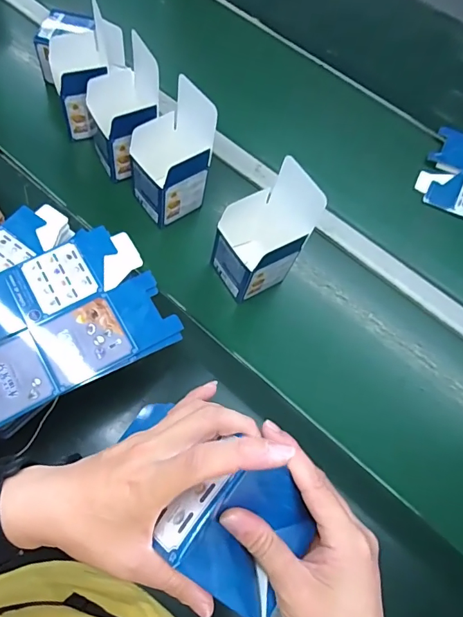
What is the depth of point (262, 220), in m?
0.535
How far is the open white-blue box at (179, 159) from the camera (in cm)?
62.6
